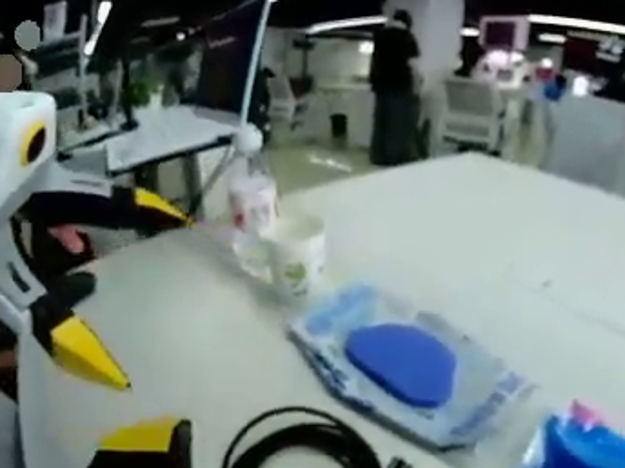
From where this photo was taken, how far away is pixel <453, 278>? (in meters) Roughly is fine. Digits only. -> 0.45
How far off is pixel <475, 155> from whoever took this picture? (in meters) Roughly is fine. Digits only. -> 1.05
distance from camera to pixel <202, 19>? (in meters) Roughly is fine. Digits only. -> 5.01
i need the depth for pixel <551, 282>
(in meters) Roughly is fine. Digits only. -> 0.42
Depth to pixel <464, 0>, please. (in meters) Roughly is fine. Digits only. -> 4.86
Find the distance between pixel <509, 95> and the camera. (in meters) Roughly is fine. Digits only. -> 3.02
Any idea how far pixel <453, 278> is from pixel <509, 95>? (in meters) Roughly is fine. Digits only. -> 3.29
